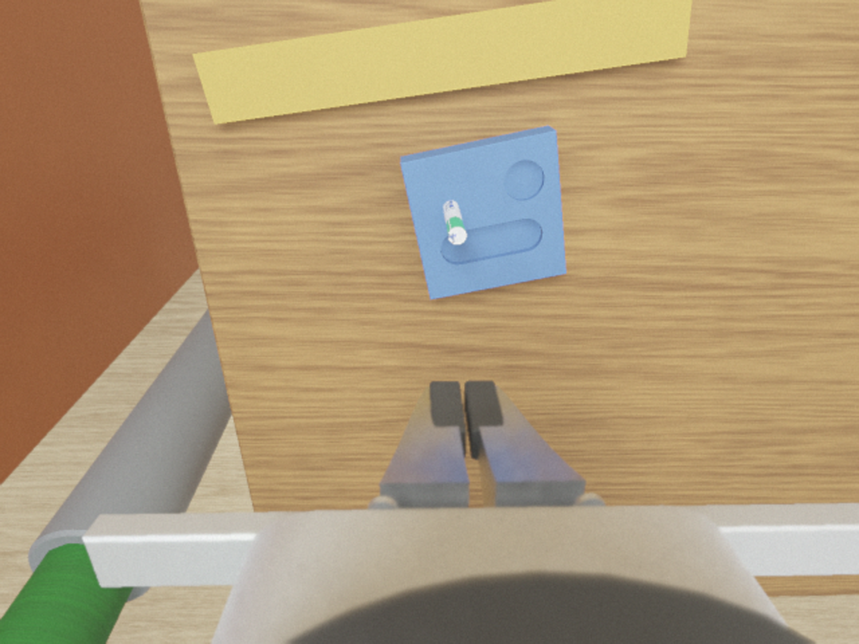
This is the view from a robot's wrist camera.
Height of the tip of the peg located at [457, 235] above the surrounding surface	0.04 m
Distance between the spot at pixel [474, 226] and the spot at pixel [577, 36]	0.10 m
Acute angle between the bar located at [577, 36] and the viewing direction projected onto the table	86°
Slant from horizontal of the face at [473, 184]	0°
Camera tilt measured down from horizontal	61°
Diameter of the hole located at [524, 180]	0.02 m
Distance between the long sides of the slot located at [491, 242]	0.02 m
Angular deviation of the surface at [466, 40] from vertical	90°
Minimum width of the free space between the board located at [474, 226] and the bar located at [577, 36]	0.02 m
